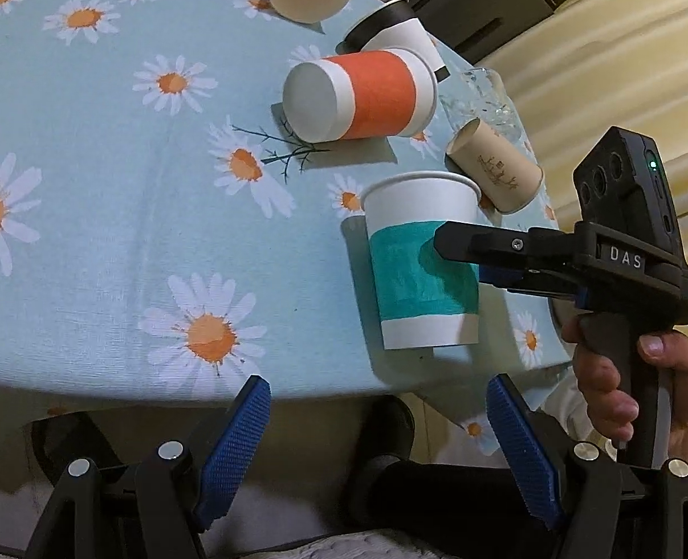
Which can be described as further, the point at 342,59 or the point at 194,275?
the point at 342,59

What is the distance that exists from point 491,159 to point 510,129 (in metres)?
0.068

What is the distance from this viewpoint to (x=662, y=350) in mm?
128

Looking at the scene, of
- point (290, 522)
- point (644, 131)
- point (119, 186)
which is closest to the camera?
point (119, 186)

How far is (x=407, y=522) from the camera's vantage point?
435mm

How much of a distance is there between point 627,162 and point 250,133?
8.91 inches

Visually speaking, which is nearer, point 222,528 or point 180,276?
point 180,276

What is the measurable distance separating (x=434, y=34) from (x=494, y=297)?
112.5 centimetres

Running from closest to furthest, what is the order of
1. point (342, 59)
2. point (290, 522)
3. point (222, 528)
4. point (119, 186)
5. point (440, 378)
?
point (119, 186)
point (342, 59)
point (440, 378)
point (222, 528)
point (290, 522)

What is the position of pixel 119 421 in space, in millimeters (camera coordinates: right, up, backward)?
(-349, -210, -428)

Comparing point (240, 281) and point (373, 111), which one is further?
point (373, 111)

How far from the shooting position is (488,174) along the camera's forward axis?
308 millimetres

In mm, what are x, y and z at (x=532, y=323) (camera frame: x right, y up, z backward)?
(200, -46, -335)

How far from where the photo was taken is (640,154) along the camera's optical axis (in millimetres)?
140

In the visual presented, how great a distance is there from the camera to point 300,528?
52.6 centimetres

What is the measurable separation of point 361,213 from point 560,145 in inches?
41.65

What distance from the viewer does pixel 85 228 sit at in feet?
0.424

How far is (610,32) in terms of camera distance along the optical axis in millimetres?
689

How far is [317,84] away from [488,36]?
3.904 feet

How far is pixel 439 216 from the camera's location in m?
0.176

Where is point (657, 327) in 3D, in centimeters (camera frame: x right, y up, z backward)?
(17.1, -2.6, -13.5)

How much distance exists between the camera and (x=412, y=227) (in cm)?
17.7

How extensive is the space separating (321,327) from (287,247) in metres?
0.048
